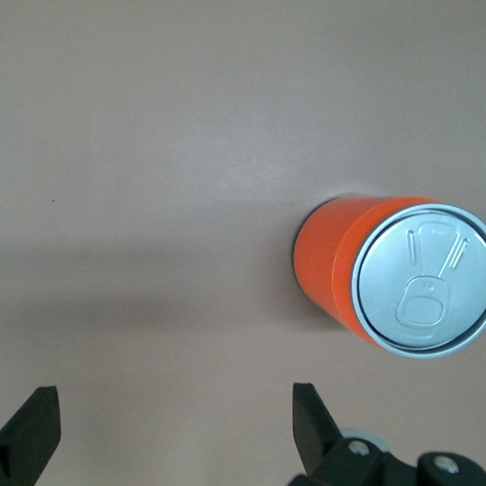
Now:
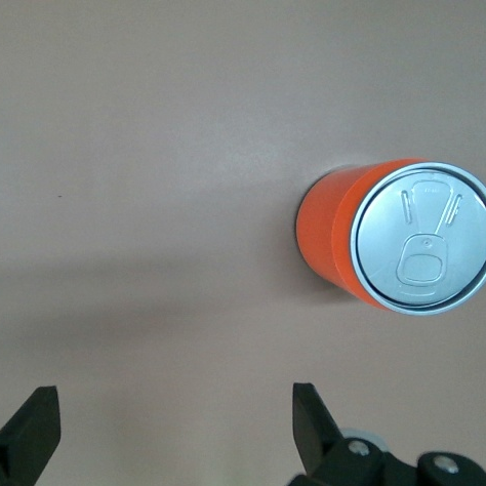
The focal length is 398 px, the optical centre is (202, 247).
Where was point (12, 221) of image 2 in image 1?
[1, 223]
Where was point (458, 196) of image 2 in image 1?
[464, 240]
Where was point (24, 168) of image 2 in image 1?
[17, 169]
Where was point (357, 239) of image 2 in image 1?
[359, 277]
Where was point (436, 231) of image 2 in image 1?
[439, 274]
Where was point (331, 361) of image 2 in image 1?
[318, 390]
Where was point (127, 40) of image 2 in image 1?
[136, 46]
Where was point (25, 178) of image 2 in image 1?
[18, 179]
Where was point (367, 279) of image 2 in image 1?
[366, 318]
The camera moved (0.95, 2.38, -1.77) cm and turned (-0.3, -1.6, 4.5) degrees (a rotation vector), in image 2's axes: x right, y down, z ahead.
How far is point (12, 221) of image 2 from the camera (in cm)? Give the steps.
In image 1: (1, 223)
Lens distortion: small
Without the rotation = (1, 223) rotated by (0.3, 1.6, -4.5) degrees = (13, 236)
Parallax in y = 236 - 221 = 15 px
Pixels from centre = 236 - 247 = -11 px
Depth = (focal length * move down - pixels from centre * move ahead) / parallax = (398 * 2.38 - (-11) * (-1.77)) / 15 = (947.24 - 19.47) / 15 = 927.77 / 15 = 61.9 cm
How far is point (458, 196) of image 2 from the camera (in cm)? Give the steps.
In image 1: (464, 240)
Lens distortion: small
Without the rotation = (464, 240) rotated by (0.3, 1.6, -4.5) degrees = (479, 216)
Parallax in x = 479 - 458 = 21 px
Pixels from centre = 479 - 202 = 277 px
Depth = (focal length * move right - pixels from centre * move ahead) / parallax = (398 * 0.95 - 277 * (-1.77)) / 21 = (378.1 - (-490.29)) / 21 = 868.39 / 21 = 41.4 cm
